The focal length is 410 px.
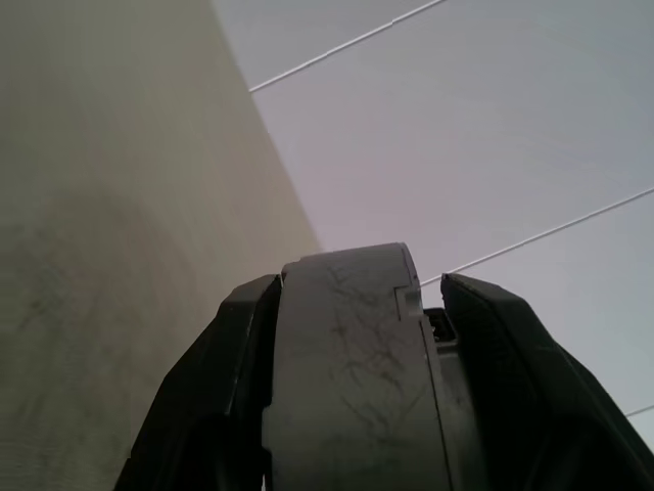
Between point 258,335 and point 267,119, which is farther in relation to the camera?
point 267,119

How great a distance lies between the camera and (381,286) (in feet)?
0.264

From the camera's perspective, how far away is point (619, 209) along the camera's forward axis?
25.71 inches

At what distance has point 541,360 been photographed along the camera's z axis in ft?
0.201

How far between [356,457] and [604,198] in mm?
773

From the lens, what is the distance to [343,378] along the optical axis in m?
0.067

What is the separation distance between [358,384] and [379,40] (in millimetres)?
663

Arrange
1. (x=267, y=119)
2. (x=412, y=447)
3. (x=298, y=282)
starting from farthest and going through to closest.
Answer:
(x=267, y=119) > (x=298, y=282) > (x=412, y=447)

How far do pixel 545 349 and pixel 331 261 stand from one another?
4.5 cm

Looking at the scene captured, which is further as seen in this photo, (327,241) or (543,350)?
(327,241)

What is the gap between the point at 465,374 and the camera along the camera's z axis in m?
0.072

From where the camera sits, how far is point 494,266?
0.703 metres

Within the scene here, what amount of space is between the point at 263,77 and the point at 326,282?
0.624 meters

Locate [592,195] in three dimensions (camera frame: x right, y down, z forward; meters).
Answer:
(0.444, -0.085, 0.668)

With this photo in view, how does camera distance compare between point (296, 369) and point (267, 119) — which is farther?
point (267, 119)

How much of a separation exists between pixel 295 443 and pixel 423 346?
0.026 metres

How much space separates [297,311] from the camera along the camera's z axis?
0.079 metres

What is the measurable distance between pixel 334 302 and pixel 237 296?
0.020 m

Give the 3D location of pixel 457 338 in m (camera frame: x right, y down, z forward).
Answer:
(0.025, 0.018, 0.078)

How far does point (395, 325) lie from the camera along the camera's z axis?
7.2 cm

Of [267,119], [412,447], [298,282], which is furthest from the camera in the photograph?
[267,119]

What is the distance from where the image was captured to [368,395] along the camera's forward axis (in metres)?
0.064

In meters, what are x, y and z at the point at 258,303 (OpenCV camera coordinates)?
(-0.013, 0.011, 0.078)
